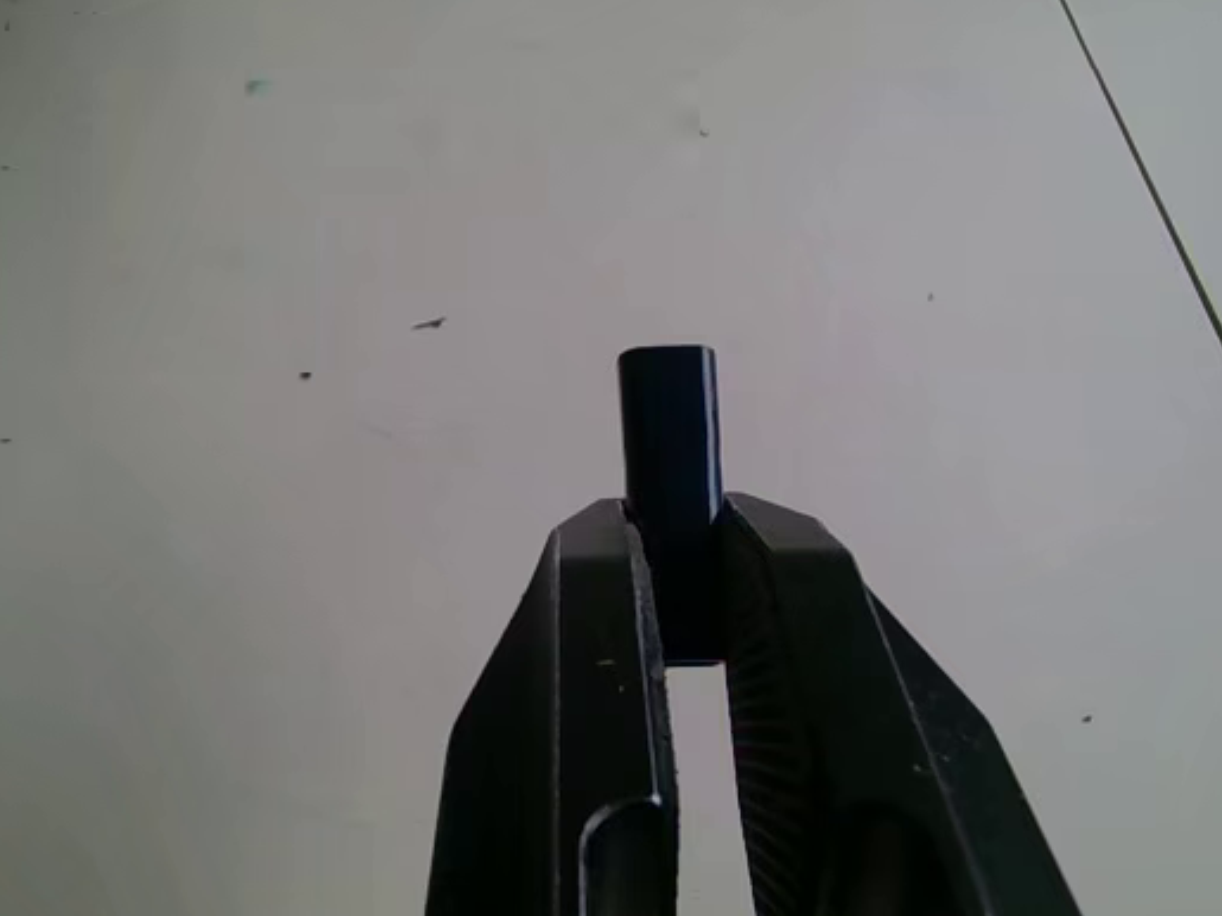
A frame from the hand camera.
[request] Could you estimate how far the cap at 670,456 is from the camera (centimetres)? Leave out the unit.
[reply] 9.5
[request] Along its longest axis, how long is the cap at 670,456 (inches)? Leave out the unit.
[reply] 1.3
